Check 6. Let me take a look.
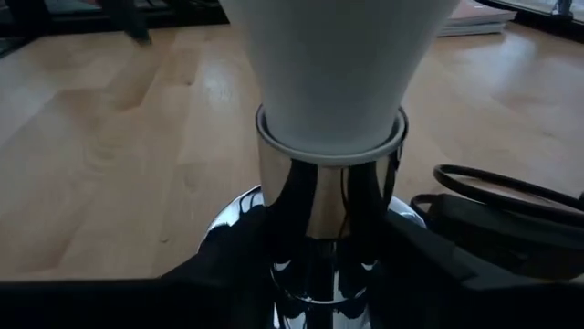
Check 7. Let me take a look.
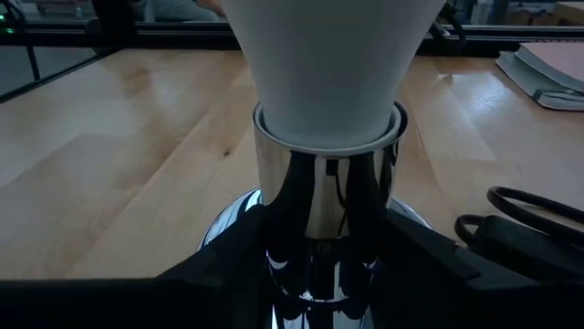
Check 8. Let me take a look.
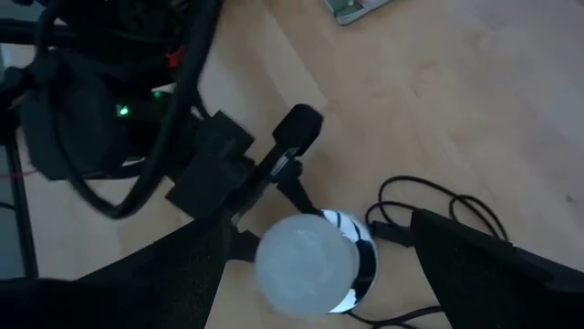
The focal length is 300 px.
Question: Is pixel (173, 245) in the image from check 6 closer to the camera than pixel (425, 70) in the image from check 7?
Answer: yes

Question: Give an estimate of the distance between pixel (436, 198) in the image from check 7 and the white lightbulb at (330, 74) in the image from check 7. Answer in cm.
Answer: approx. 13.5 cm

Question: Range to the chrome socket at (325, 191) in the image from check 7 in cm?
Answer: approx. 7.3 cm

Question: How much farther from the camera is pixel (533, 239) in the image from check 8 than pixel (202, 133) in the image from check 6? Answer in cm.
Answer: 5.1 cm

